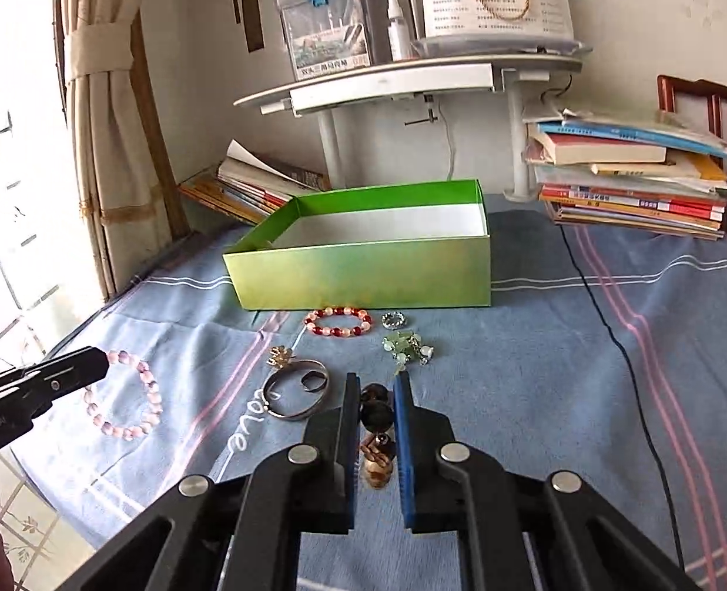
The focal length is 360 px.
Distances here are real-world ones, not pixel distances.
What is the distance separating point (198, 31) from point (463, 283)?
0.811 metres

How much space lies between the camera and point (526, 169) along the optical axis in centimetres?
55.8

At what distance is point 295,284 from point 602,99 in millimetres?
644

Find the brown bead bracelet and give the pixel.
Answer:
(376, 439)

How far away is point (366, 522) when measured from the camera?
0.574 ft

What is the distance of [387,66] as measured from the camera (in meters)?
0.359

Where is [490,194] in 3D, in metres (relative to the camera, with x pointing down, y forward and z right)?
(-0.197, 0.654, 0.245)

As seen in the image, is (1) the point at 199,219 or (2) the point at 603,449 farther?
(1) the point at 199,219

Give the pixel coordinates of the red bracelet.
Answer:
(338, 321)

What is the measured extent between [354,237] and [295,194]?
16.4cm

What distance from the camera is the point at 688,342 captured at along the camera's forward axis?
0.218 m

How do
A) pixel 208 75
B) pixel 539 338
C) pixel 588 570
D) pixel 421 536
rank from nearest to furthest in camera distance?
1. pixel 588 570
2. pixel 421 536
3. pixel 539 338
4. pixel 208 75

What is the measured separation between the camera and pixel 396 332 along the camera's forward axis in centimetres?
30.9

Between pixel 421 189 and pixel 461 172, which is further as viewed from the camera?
pixel 461 172

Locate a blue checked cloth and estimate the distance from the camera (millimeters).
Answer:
[532,380], 242 millimeters

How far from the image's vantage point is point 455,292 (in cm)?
32.9

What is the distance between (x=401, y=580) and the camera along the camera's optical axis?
14.0 cm

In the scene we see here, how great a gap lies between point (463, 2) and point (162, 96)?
580mm

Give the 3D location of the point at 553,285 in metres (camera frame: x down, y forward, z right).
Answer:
(-0.010, 0.339, 0.196)

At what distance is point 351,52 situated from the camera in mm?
463
